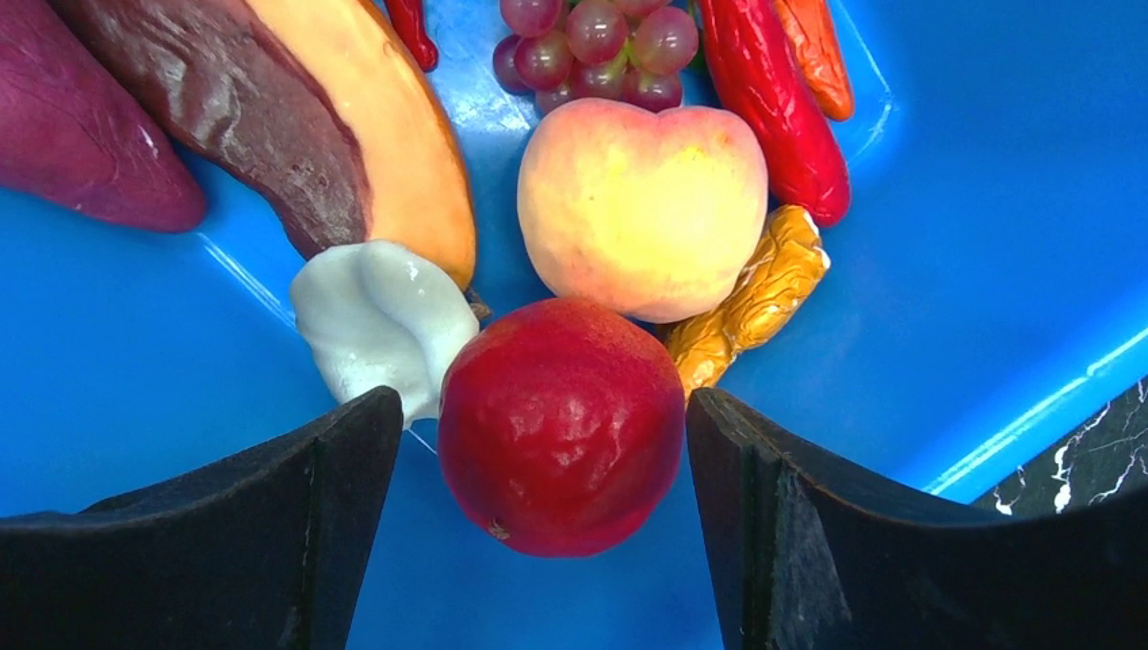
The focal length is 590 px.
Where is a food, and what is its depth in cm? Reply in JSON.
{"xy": [563, 413], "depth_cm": 13.5}
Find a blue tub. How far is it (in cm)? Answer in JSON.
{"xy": [963, 339], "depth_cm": 15.3}
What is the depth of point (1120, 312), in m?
0.13
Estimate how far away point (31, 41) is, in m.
0.15
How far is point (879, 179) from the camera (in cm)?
22.7
